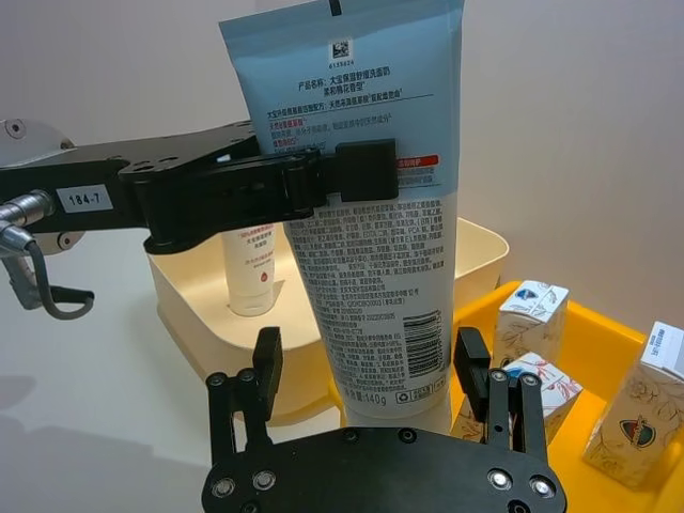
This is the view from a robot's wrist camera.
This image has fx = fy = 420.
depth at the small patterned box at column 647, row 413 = 26.3 cm
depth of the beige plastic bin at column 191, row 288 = 48.5 cm
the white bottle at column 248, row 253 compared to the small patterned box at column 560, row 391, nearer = The small patterned box
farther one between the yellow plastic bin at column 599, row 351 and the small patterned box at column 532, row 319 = The yellow plastic bin
